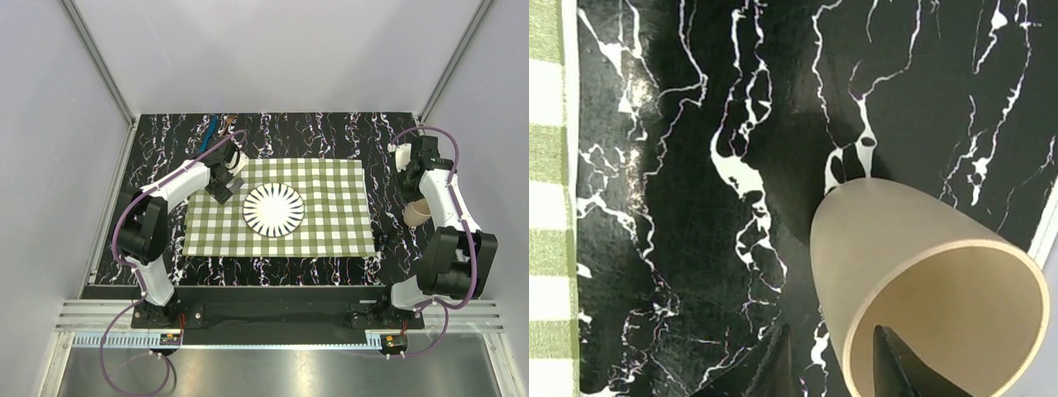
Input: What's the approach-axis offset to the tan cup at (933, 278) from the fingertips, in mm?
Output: Still 67 mm.
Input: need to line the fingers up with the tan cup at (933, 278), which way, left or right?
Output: From what I can see, right.
